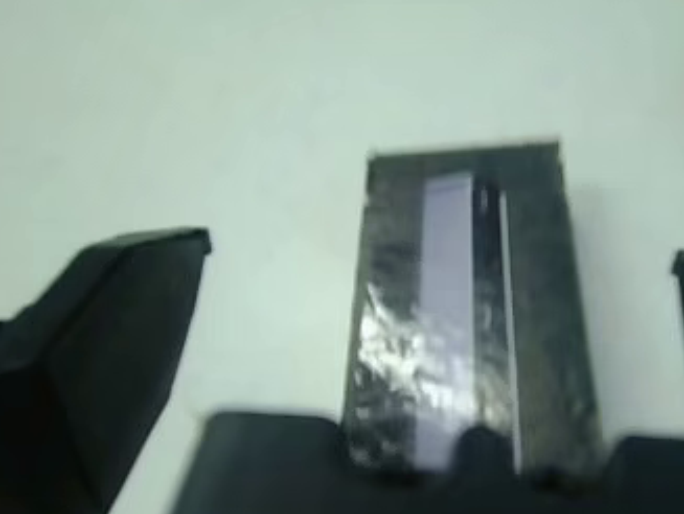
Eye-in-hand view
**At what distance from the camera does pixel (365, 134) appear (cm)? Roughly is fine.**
26 centimeters.

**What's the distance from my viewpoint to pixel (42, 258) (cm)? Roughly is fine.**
24 centimeters.

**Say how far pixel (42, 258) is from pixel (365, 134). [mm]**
128 millimeters.

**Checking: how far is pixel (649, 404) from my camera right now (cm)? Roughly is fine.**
16 centimeters.

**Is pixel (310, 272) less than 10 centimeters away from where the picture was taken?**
No.

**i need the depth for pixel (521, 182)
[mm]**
175 millimeters.

